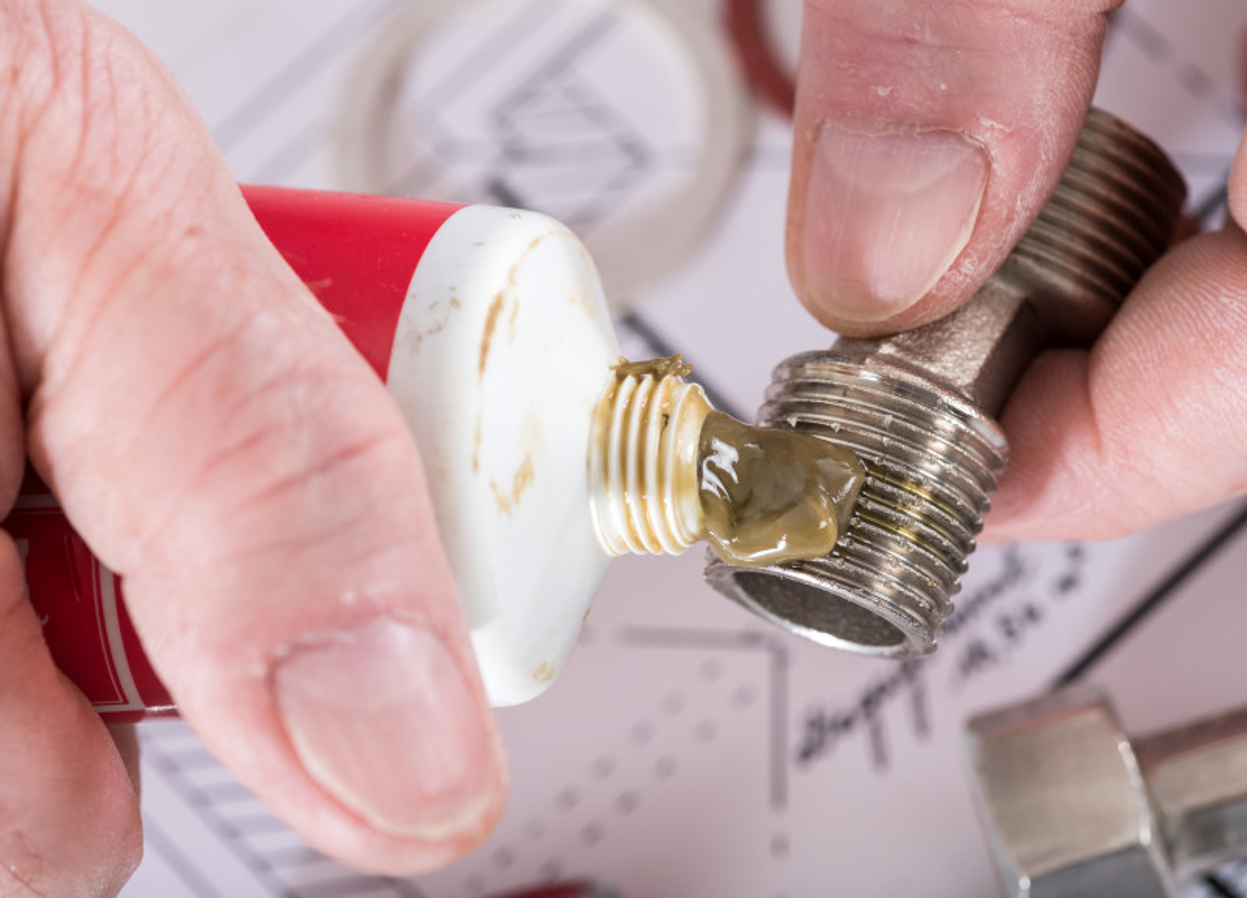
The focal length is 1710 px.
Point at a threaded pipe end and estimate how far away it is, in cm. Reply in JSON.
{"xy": [890, 505], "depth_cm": 14.4}
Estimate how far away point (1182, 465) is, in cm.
17.7
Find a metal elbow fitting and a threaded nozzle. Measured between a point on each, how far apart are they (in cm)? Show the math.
Metal elbow fitting: at (954, 404), depth ≈ 14.7 cm
Threaded nozzle: at (647, 465), depth ≈ 13.9 cm
Gap in the image plane ≈ 2.7 cm
Depth gap = 14.7 − 13.9 = 0.8 cm
Total distance = √(gap in the image plane² + depth gap²) = √(2.7² + 0.8²) = 2.8 cm
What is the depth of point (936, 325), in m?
0.16
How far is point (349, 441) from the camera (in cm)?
12.1
